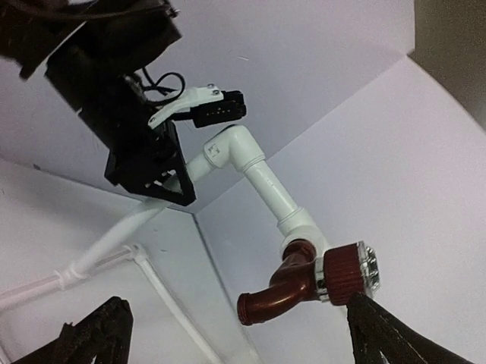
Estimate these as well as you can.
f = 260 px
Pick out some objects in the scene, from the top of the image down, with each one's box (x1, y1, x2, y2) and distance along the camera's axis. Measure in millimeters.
white PVC pipe: [71, 153, 214, 276], 272 mm
white PVC pipe: [244, 161, 298, 222], 250 mm
brown pipe fitting: [237, 240, 318, 325], 211 mm
white PVC pipe: [135, 254, 224, 364], 535 mm

